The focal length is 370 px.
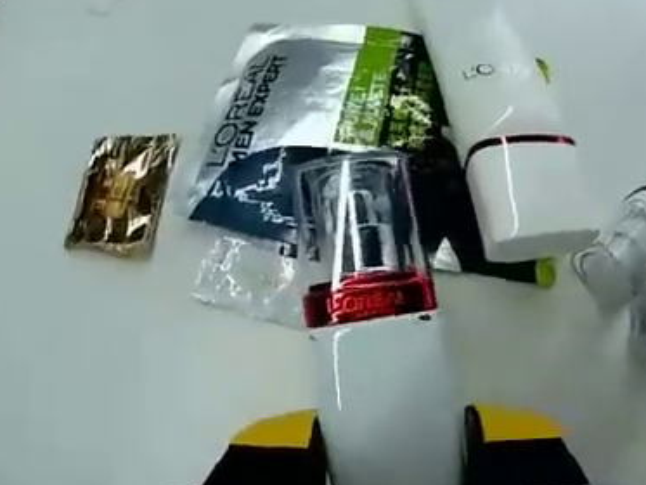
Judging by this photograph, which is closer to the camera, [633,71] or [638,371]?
[638,371]

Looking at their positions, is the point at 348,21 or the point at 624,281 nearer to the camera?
the point at 624,281

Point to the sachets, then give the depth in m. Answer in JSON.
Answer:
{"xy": [316, 115], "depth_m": 0.151}

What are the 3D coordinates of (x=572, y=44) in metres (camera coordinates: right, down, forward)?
(0.139, -0.117, 0.152)

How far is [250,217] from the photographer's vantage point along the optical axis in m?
0.143

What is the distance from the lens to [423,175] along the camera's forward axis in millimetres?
138

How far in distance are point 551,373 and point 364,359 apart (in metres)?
0.082

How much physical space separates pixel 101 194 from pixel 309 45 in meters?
0.131

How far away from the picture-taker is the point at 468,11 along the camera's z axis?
14.2cm

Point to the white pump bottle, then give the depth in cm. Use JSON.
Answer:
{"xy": [381, 383], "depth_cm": 8.8}

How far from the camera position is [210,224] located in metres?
0.145

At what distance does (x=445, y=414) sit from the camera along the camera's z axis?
0.085 metres

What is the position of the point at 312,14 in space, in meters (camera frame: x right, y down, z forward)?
(-0.010, -0.128, 0.178)

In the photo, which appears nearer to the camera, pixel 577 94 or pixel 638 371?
pixel 638 371

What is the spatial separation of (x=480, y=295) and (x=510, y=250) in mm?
30

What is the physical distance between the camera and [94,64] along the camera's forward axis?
0.202 meters

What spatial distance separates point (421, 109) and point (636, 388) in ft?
0.516

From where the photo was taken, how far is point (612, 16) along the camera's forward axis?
155 millimetres

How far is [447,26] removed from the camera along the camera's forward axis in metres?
0.135

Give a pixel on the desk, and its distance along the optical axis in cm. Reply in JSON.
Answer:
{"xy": [73, 349], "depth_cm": 14.8}
